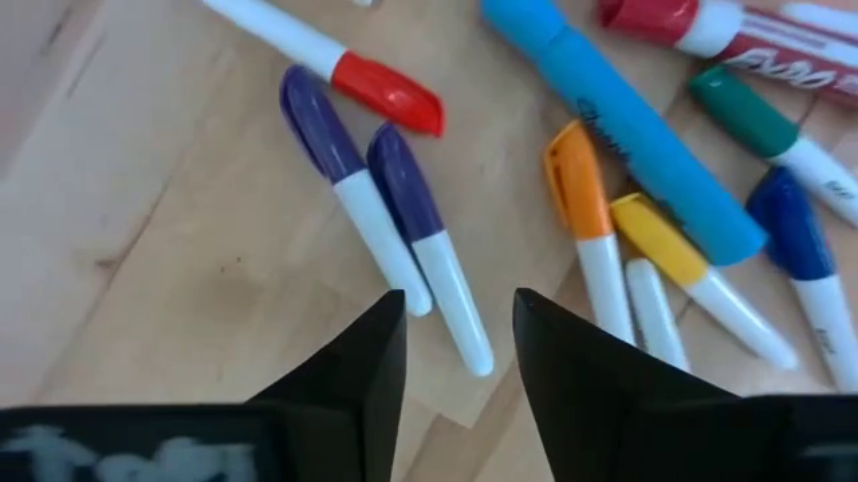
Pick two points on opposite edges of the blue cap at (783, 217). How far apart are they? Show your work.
True size ≈ 3.8 cm
Opposite edges: (764, 177), (813, 279)
Apparent size = sqrt((813 - 764)^2 + (279 - 177)^2) = 113 px
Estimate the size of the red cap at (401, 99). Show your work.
True size ≈ 3.7 cm
Opposite edges: (337, 65), (443, 122)
Apparent size = sqrt((443 - 337)^2 + (122 - 65)^2) = 120 px
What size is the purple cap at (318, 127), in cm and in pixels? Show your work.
True size ≈ 3.7 cm
Opposite edges: (286, 72), (346, 175)
Apparent size = sqrt((346 - 286)^2 + (175 - 72)^2) = 119 px
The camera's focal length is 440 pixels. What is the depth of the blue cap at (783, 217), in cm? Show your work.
Depth = focal length * true size / apparent size = 440 * 3.8 / 113 = 14.8 cm
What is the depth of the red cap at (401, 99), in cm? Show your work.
Depth = focal length * true size / apparent size = 440 * 3.7 / 120 = 13.6 cm
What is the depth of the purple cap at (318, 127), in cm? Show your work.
Depth = focal length * true size / apparent size = 440 * 3.7 / 119 = 13.7 cm
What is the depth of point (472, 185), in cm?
14.6
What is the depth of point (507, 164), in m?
0.146
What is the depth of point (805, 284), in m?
0.148
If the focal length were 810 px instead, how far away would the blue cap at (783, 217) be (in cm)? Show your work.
Depth = focal length * true size / apparent size = 810 * 3.8 / 113 = 27.2 cm
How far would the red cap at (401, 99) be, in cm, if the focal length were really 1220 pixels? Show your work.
Depth = focal length * true size / apparent size = 1220 * 3.7 / 120 = 37.6 cm
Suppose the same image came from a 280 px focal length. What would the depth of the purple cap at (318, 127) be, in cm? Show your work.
Depth = focal length * true size / apparent size = 280 * 3.7 / 119 = 8.7 cm
